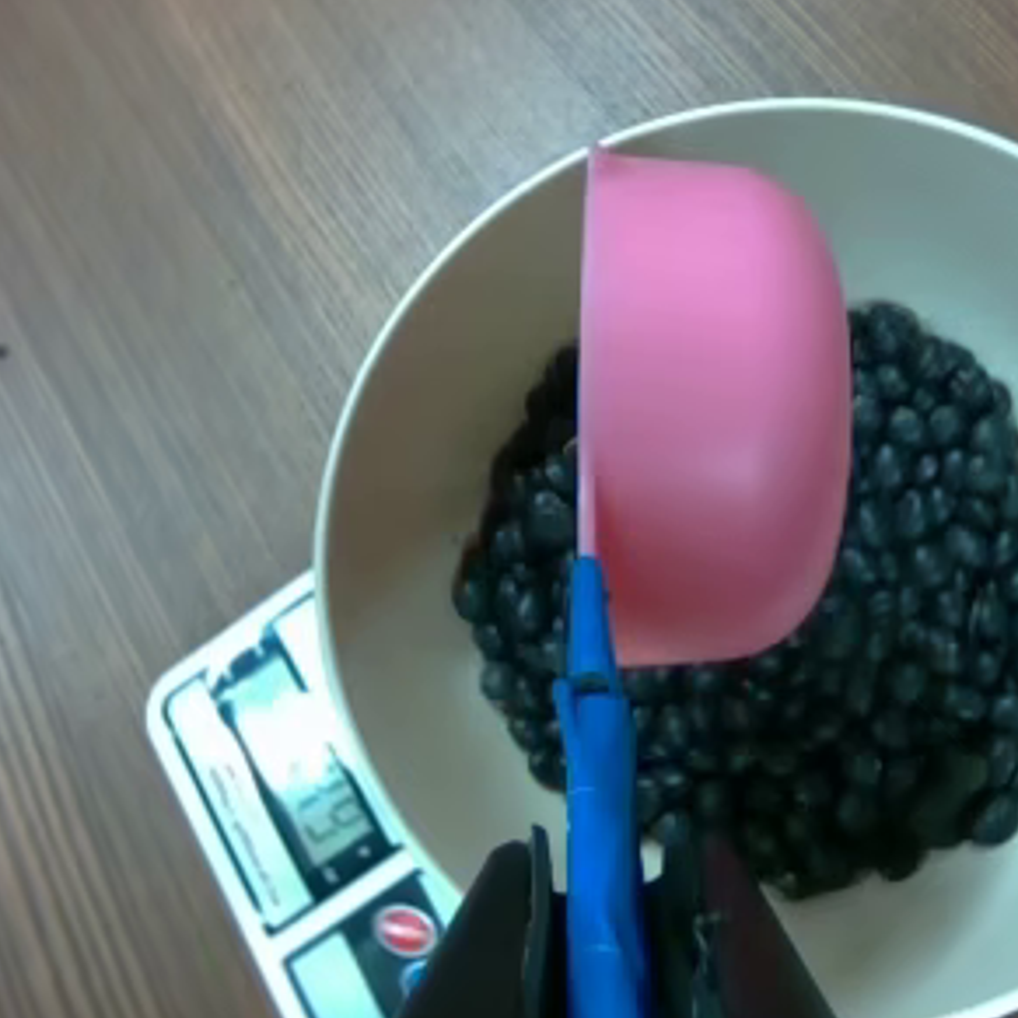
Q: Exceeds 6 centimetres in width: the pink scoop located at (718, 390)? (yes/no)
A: No.
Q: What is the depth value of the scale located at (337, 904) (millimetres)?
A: Roughly 270 millimetres.
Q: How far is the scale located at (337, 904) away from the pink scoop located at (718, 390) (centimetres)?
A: 19.3 centimetres
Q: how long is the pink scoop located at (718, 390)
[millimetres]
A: Roughly 65 millimetres at its longest.
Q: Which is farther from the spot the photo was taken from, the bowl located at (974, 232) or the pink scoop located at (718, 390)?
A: Looks like the bowl.
